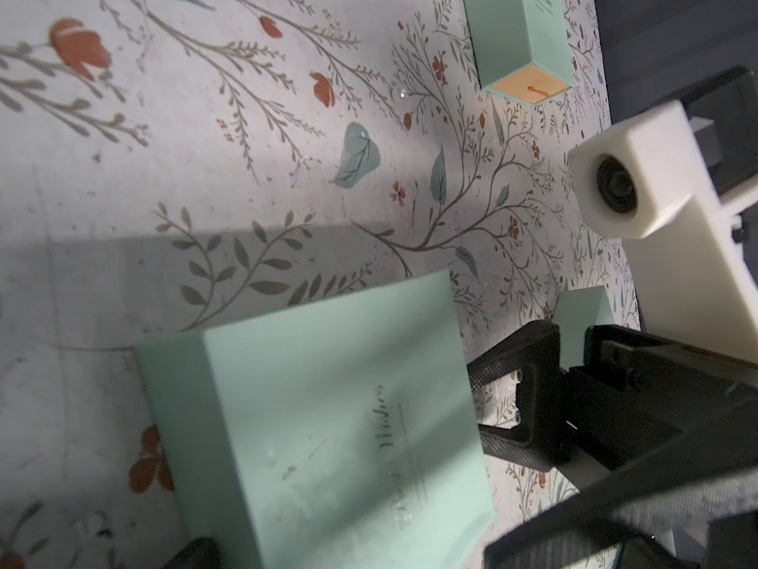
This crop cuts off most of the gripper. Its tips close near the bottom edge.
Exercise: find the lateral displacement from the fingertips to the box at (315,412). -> The left/right displacement of the box at (315,412) relative to the tool tip is 0.024 meters to the left.
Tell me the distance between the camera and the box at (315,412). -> In this image, the depth of the box at (315,412) is roughly 0.097 meters.
